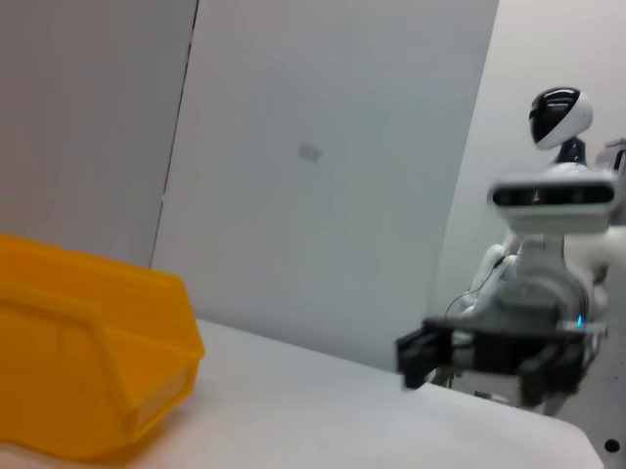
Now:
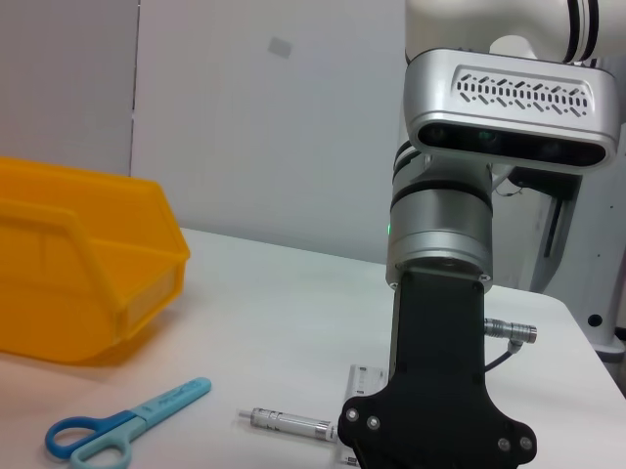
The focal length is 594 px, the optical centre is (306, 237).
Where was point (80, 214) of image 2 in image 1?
[101, 304]
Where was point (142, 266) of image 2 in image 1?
[155, 361]
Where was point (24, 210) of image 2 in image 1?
[49, 300]
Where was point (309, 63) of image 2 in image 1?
[336, 170]
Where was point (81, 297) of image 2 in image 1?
[93, 393]
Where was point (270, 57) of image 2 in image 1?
[299, 161]
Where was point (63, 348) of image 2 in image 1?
[67, 444]
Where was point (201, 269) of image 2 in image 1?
[213, 365]
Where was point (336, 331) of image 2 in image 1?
[348, 446]
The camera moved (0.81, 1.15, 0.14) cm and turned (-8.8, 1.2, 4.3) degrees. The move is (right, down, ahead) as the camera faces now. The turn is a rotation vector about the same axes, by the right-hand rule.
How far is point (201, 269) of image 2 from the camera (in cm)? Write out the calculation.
In image 1: (213, 365)
Lens distortion: small
With the camera's turn undone = (213, 365) rotated by (8.8, -1.2, -4.3) degrees = (209, 279)
Parallax in y = 279 - 269 = 10 px
Pixels from centre = 279 - 237 = 42 px
Depth = (focal length * move down - pixels from centre * move ahead) / parallax = (594 * 1.15 - 42 * 0.14) / 10 = (683.1 - 5.88) / 10 = 677.22 / 10 = 67.7 cm
